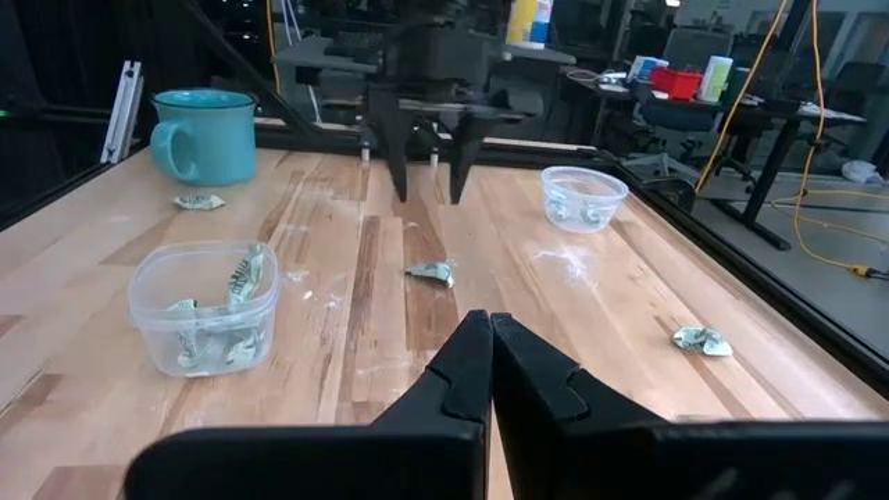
grip width for the teal handled cup seen at 202,136 = 11.2 centimetres.
Euclidean the teal handled cup seen at 202,136–the pale green sachet seen at 196,202 = 7.6 centimetres.
